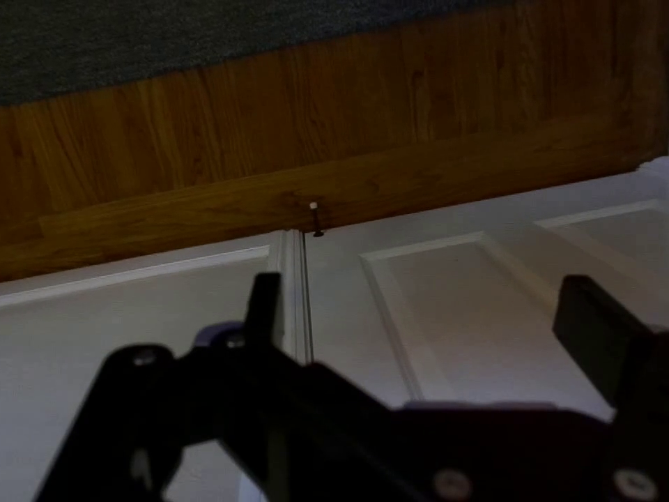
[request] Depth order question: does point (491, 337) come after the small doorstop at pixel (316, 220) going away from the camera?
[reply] No
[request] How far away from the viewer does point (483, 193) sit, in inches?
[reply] 49.0in
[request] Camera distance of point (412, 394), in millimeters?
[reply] 576mm
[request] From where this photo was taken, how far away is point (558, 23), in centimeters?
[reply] 113.2cm
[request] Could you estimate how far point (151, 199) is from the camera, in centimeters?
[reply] 117.6cm
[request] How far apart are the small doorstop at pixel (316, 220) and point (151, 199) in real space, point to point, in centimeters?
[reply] 38.3cm
